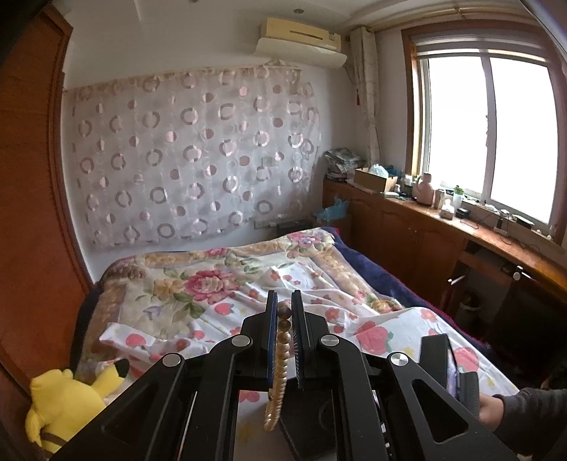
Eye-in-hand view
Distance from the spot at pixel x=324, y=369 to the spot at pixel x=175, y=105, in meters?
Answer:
approximately 1.951m
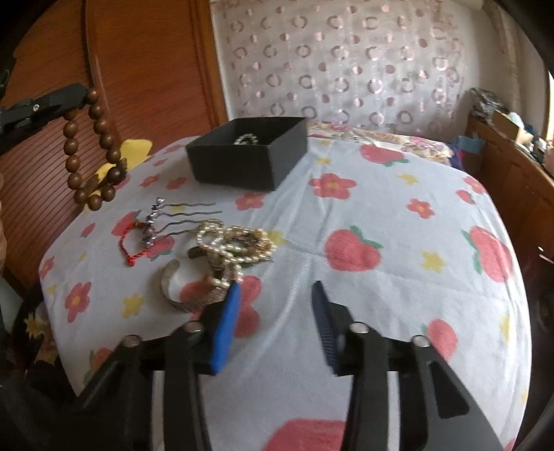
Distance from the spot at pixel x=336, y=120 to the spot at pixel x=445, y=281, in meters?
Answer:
approximately 2.040m
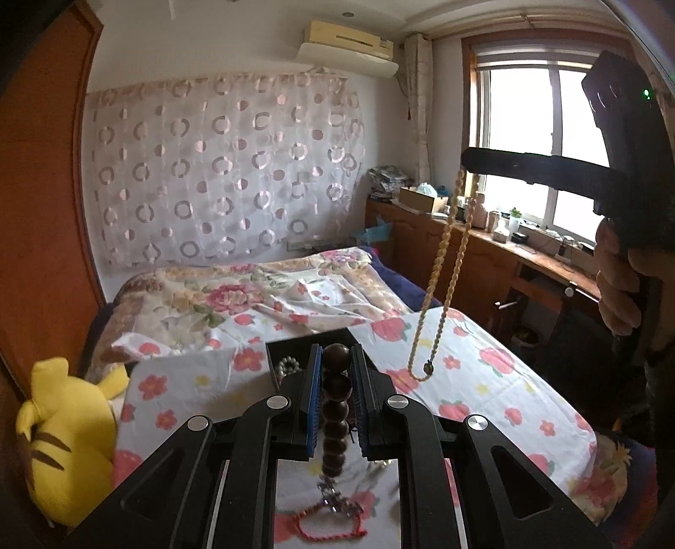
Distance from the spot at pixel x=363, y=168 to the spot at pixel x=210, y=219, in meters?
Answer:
approximately 1.373m
